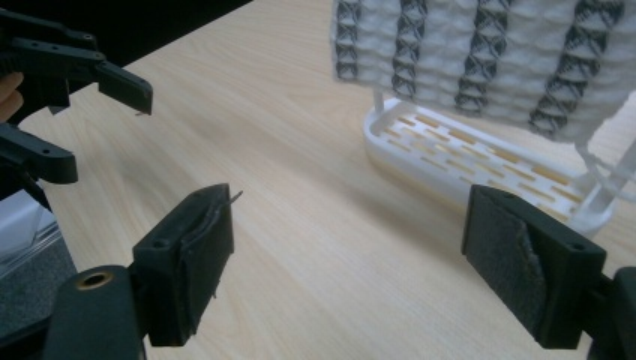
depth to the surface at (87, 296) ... 5.7 centimetres.
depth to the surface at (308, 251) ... 22.0 centimetres.
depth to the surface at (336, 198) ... 24.6 centimetres.
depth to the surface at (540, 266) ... 7.1 centimetres.
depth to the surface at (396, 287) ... 19.4 centimetres.
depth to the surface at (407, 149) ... 25.2 centimetres.
